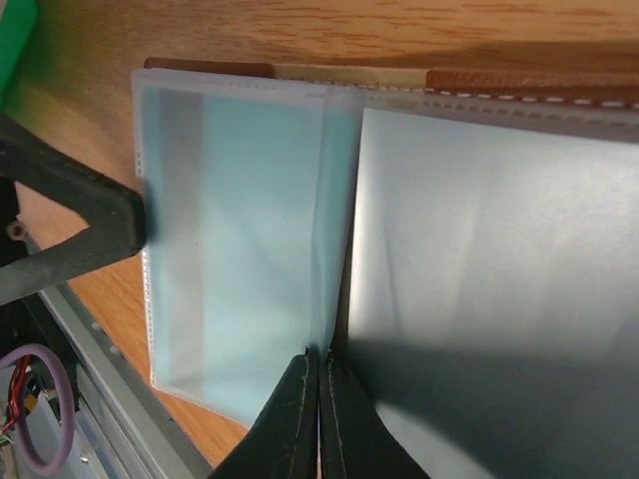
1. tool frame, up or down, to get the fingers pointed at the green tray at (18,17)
up
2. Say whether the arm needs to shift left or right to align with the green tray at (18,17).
left
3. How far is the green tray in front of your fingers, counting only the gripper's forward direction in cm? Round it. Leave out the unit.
15
